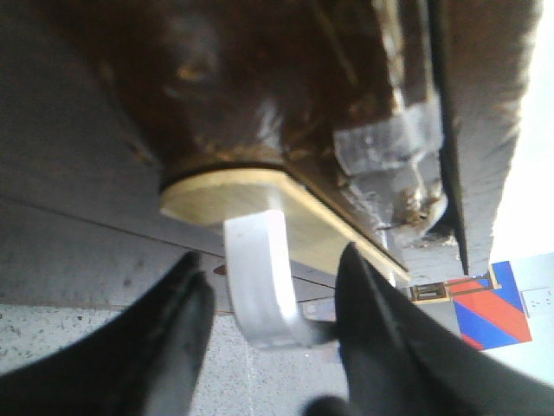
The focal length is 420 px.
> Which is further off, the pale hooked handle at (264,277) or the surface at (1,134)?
The pale hooked handle at (264,277).
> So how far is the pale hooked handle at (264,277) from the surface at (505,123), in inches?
2.2 inches.
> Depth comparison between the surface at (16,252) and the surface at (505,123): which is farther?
The surface at (16,252).
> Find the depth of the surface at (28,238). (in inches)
4.2 inches.
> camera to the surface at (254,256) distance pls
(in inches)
3.7 inches.
